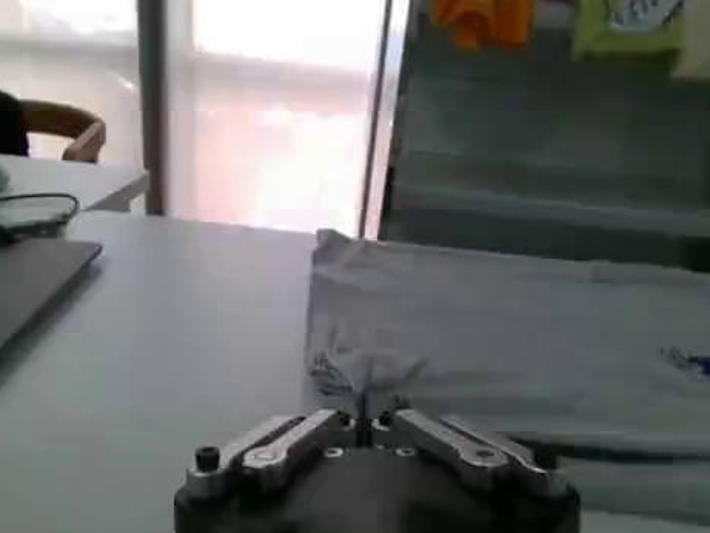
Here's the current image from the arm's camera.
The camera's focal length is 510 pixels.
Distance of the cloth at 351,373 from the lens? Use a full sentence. Seen from the camera, the cloth at 351,373 lies at a depth of 26.5 cm.
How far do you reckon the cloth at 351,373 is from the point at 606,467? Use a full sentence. The cloth at 351,373 and the point at 606,467 are 12.5 cm apart.
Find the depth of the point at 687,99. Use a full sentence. Seen from the camera, the point at 687,99 lies at a depth of 135.9 cm.
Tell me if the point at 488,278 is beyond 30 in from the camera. No
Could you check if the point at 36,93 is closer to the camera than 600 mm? No
